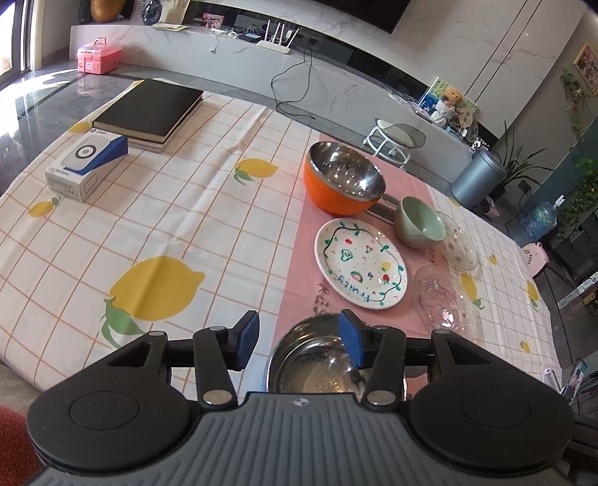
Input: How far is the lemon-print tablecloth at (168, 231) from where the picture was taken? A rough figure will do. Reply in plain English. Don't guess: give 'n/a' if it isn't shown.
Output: The distance from the camera to the lemon-print tablecloth at (168, 231) is 296 mm.
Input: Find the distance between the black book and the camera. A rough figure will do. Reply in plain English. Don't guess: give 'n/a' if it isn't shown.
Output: The estimated depth of the black book from the camera is 380 mm.
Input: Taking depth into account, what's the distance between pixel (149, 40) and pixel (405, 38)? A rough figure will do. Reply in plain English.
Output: From pixel (149, 40) to pixel (405, 38) it is 1605 mm.
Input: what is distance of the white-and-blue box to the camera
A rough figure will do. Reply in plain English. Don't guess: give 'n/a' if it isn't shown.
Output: The white-and-blue box has a depth from the camera of 263 mm.
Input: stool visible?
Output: Yes
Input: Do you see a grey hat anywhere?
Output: No
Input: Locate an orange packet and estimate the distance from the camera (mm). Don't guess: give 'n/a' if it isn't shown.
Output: n/a
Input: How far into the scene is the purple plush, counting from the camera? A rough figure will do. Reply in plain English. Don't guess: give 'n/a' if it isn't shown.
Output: n/a
